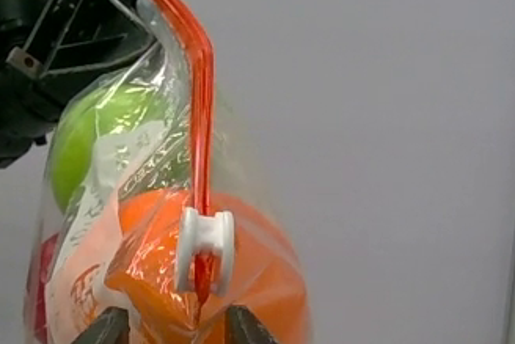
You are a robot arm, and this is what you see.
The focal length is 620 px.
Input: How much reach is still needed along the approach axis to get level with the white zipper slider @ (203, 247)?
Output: roughly 2.1 centimeters
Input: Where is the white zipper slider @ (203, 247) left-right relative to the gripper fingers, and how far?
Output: 0.7 centimeters right
